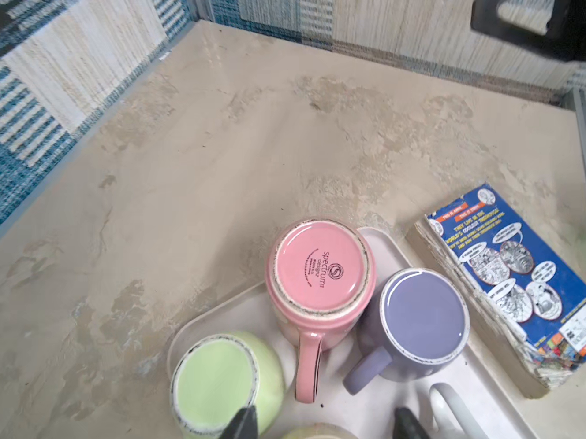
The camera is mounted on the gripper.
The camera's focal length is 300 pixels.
What is the direct line distance between point (545, 104) and point (248, 184)? Answer in cm. Round it. Digits only. Answer: 56
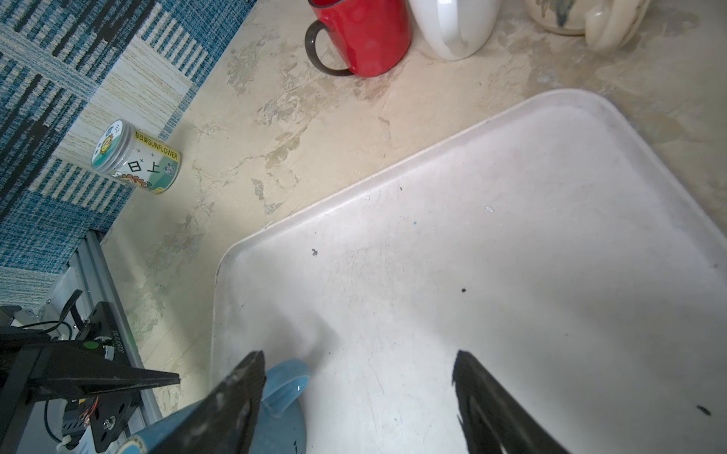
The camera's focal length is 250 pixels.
What is the direct line distance between point (597, 232) and point (601, 374)? Answer in cm. Round it. Digits only. Answer: 8
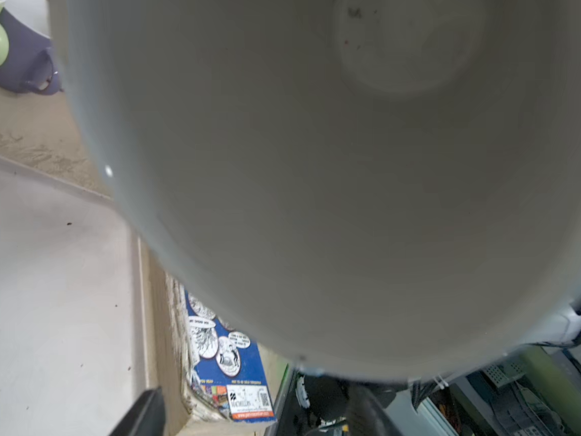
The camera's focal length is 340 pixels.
What is the direct line distance between point (60, 264) and point (35, 35)? Answer in cm. Round it. Digits only. Answer: 23
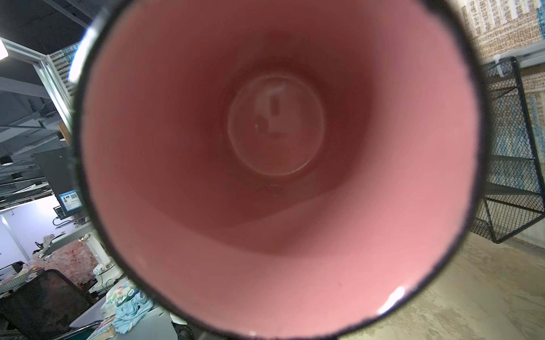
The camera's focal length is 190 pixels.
What is the direct line distance between point (92, 247) and point (484, 31)? Answer in cm. Round it. Digits only. Answer: 175
